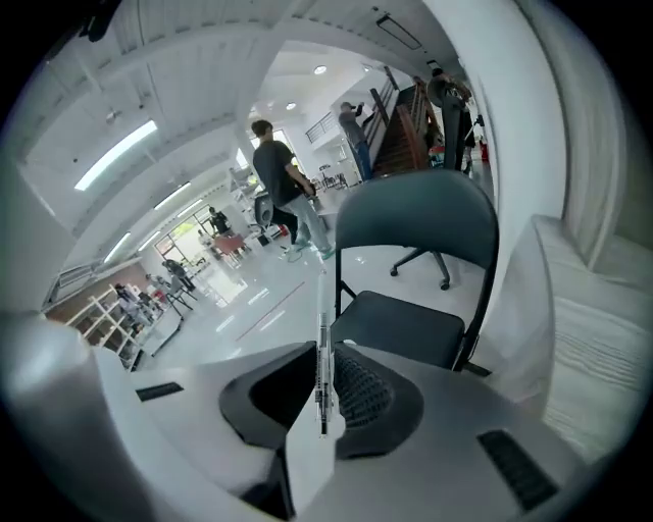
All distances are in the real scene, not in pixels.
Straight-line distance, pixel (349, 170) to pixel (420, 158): 1.8 m.
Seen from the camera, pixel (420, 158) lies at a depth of 2.3 m.
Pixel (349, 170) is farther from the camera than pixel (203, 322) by 1.7 m.
